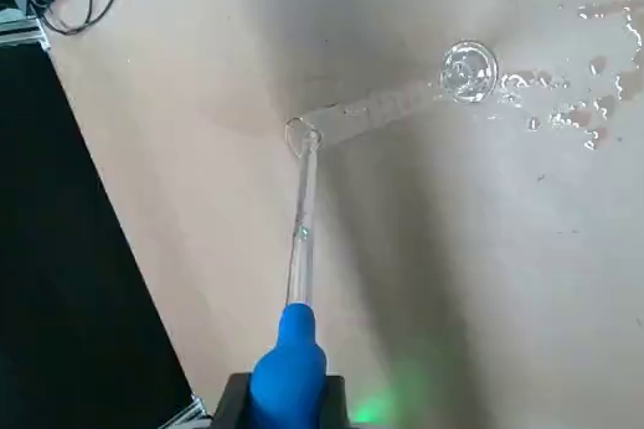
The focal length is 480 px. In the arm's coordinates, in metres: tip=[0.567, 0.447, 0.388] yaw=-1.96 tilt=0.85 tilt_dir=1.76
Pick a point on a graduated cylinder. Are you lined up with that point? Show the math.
Graduated cylinder: at (381, 112)
Spot straight below the gripper: (629, 117)
Error right in the image ≈ -0.144 m
Error up in the image ≈ 0.008 m
Image right, in the arm's axes = (cos(yaw), sin(yaw)) = (cos(-1.96), sin(-1.96)) = (-0.379, -0.925)
Image up, in the arm's axes = (-sin(yaw), cos(yaw)) = (0.925, -0.379)
Move = error right × image right + error up × image up = -0.144 × (-0.379, -0.925) + 0.008 × (0.925, -0.379) = (0.062, 0.130) m
Goal = tip + move = (0.567, 0.447) + (0.062, 0.130) = (0.629, 0.577) m
Distance to move = √(0.062² + 0.130²) = 0.144 m
Lined up (within 0.02 m)? 0.144 ≥ 0.02, so no
